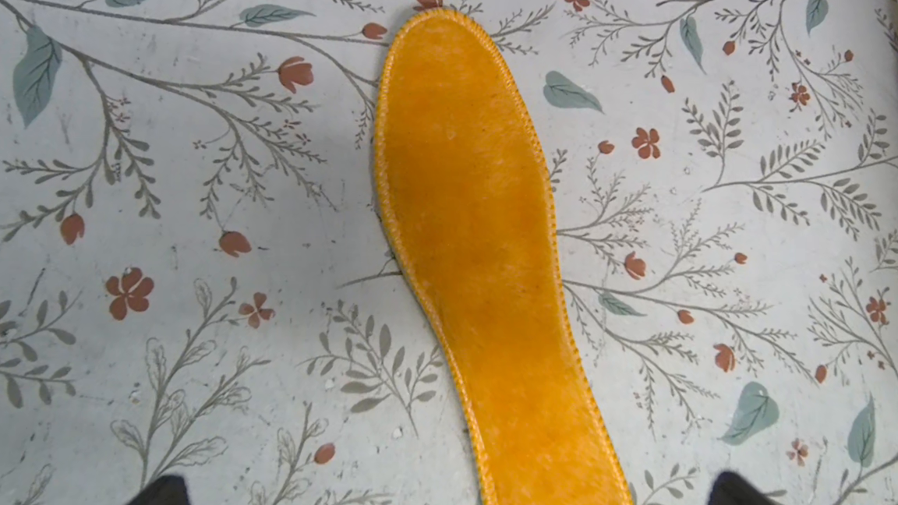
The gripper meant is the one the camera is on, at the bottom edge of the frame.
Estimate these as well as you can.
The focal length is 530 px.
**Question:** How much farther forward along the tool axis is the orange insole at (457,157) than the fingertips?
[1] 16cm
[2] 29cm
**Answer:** [1]

